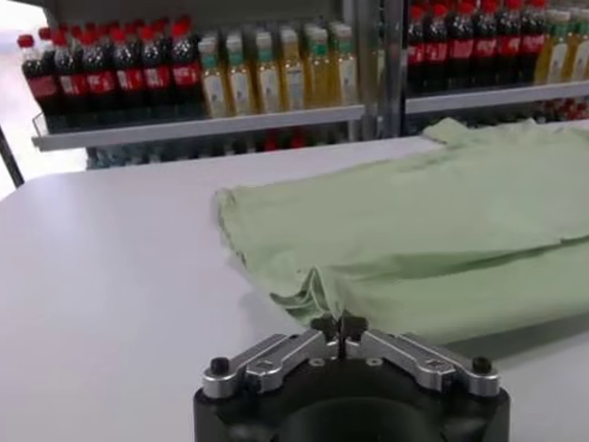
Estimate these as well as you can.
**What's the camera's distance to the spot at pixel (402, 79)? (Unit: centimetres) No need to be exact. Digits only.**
98

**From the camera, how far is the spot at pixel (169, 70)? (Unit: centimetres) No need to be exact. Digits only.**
105

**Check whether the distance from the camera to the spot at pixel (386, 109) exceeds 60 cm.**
yes

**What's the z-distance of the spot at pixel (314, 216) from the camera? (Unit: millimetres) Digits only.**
415

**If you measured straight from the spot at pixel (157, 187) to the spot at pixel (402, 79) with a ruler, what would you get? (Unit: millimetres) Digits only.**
715

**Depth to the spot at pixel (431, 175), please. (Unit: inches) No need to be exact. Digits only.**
18

